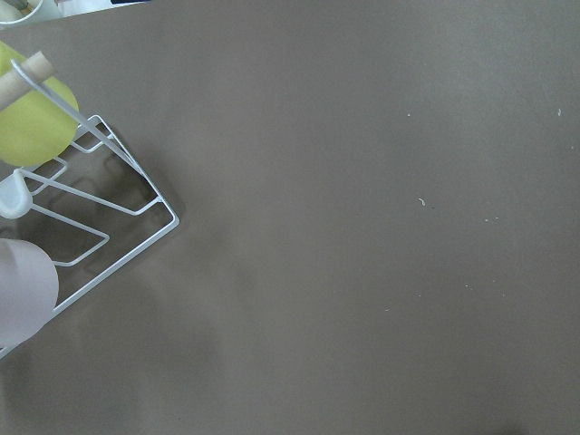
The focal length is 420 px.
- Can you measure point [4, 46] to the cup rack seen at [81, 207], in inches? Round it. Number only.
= 6
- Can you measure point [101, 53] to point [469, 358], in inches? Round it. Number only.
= 18
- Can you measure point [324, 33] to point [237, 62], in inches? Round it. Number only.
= 4
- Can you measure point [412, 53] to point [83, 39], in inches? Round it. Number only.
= 13
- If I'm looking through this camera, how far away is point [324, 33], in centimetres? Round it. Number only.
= 43
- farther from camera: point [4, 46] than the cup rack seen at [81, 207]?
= No.
